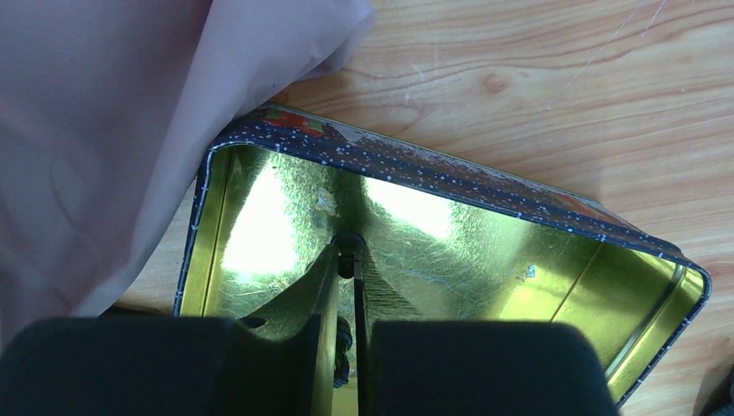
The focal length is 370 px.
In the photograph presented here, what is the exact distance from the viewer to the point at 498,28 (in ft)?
0.445

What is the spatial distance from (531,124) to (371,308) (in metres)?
0.111

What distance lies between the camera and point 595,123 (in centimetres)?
15.4

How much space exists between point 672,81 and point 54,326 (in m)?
0.201

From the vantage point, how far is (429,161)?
0.126 metres

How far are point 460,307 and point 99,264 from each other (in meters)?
0.149

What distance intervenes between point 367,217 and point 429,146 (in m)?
0.039

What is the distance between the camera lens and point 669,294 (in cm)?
13.4

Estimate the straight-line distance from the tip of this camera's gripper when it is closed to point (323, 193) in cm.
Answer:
2.7

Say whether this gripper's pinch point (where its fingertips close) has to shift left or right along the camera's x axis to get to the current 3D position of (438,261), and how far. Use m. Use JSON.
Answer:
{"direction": "right", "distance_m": 0.040}

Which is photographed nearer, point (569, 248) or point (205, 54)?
point (205, 54)

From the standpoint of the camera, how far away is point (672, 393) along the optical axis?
0.750 feet

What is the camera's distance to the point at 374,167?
0.328 feet

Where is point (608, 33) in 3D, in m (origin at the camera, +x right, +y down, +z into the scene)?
(0.093, -0.065, 0.140)

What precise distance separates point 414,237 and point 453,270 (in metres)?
0.027

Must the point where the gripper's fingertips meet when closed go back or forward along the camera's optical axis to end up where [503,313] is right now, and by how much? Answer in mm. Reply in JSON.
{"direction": "forward", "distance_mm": 36}

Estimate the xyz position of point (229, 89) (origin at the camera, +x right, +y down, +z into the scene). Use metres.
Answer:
(-0.033, -0.028, 0.090)

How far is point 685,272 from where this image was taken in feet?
0.418

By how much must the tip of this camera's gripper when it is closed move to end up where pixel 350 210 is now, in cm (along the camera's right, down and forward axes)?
(0.0, -1.8, 0.7)

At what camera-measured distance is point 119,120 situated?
11.1 cm

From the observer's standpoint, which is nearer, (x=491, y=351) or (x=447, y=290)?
(x=491, y=351)

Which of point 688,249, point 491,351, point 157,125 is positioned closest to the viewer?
point 491,351

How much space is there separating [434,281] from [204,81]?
0.129 metres

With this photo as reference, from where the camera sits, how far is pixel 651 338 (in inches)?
5.40

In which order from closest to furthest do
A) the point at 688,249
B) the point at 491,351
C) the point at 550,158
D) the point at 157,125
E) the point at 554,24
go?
the point at 491,351 → the point at 157,125 → the point at 554,24 → the point at 550,158 → the point at 688,249

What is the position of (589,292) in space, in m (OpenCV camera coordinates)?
(0.105, 0.040, 0.172)

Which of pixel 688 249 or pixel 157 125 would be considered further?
pixel 688 249
